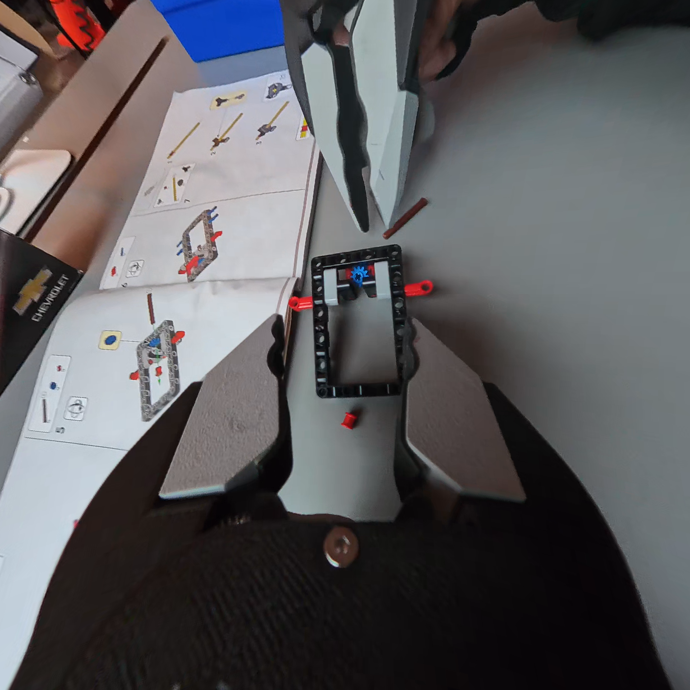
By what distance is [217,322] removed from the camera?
206 millimetres

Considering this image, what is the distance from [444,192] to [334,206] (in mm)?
84

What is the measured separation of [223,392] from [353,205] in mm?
149

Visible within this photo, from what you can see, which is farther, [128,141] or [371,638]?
[128,141]

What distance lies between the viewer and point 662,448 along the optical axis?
5.19 inches

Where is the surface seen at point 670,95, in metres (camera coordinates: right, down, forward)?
(0.218, -0.167, 0.193)

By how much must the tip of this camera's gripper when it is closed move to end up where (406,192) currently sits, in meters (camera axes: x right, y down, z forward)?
(0.046, -0.099, 0.065)

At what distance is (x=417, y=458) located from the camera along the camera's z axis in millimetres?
69

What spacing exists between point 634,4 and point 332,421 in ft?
1.127

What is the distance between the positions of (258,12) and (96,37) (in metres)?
2.010

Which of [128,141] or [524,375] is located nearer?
[524,375]

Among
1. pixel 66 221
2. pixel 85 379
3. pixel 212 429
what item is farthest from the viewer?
pixel 66 221

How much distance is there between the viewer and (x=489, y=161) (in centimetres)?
20.9

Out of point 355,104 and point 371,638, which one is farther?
point 355,104

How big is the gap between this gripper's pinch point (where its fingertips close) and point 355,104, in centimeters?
13.2

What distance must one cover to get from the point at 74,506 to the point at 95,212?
288mm

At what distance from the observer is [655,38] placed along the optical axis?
0.212m

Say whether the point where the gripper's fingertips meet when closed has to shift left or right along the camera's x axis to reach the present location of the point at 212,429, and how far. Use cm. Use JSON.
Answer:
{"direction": "left", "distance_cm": 3.4}

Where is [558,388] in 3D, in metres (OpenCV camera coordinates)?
(0.110, 0.023, 0.150)

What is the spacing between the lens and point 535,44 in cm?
23.9

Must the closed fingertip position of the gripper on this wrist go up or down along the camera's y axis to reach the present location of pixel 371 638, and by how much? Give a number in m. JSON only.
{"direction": "down", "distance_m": 0.056}

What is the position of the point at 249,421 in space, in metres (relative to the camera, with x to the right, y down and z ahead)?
(-0.026, 0.021, 0.078)

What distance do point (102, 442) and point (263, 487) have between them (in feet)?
0.644

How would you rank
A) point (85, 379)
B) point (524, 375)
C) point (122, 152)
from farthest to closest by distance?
point (122, 152) → point (85, 379) → point (524, 375)

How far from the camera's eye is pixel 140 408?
0.200 m

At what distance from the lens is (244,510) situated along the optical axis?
6.7 centimetres

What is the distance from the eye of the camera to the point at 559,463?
68 millimetres
